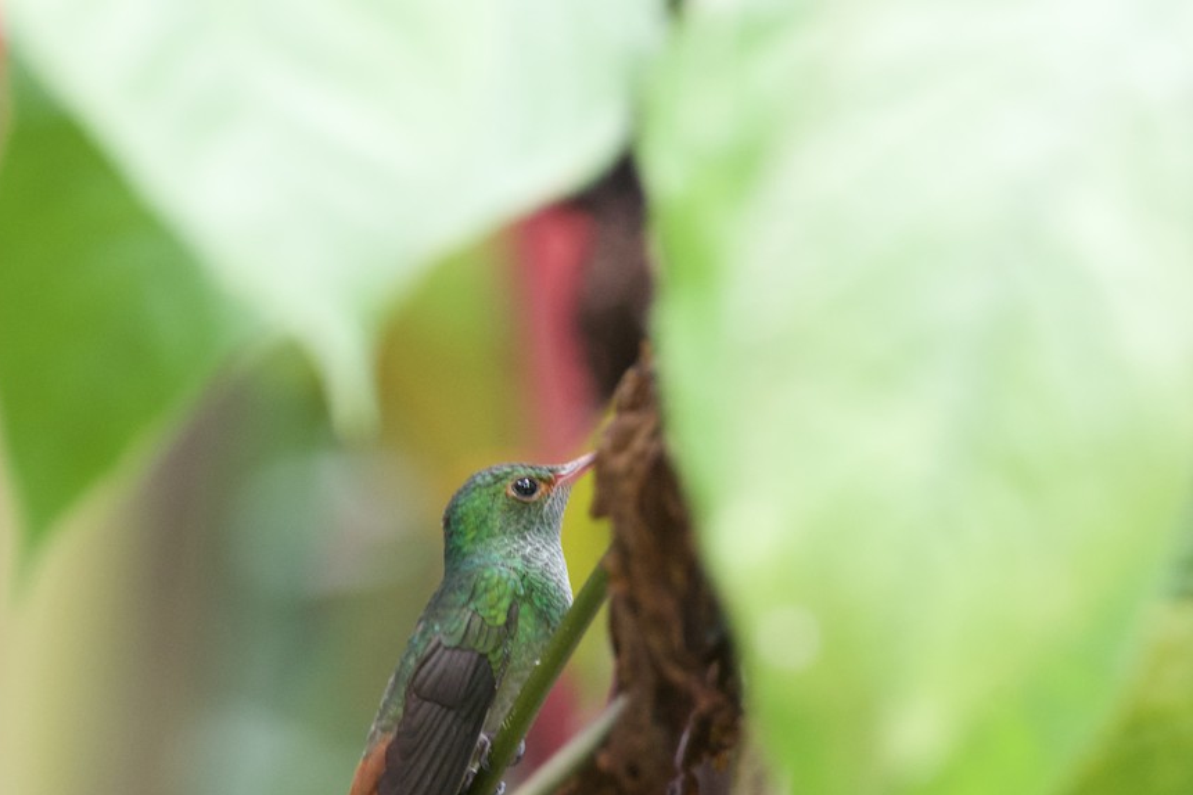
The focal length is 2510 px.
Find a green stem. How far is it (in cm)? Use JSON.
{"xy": [531, 698], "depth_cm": 40.5}
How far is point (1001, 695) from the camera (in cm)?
25.4
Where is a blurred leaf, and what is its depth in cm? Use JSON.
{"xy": [79, 308], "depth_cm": 34.8}
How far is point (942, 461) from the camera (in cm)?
25.6
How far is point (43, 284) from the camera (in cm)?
34.6
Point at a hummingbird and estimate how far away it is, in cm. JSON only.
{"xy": [453, 683], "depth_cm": 41.4}
